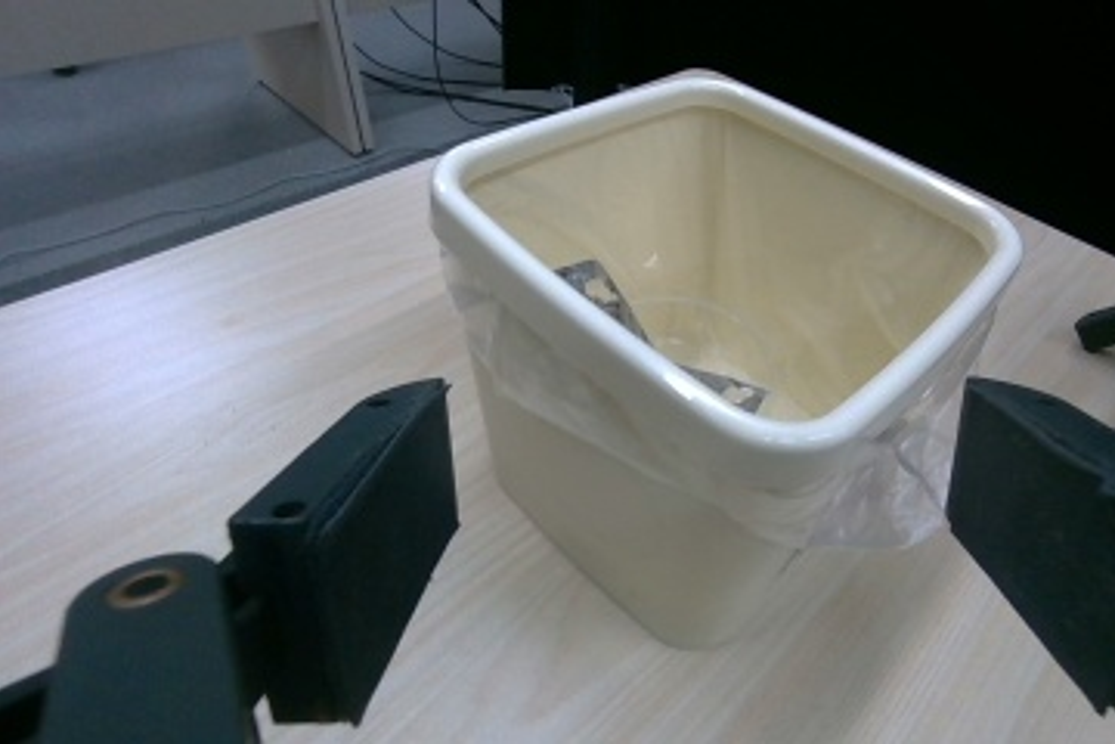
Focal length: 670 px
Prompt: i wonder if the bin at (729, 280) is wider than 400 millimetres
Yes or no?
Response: no

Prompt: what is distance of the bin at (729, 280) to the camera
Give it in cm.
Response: The depth is 34 centimetres.

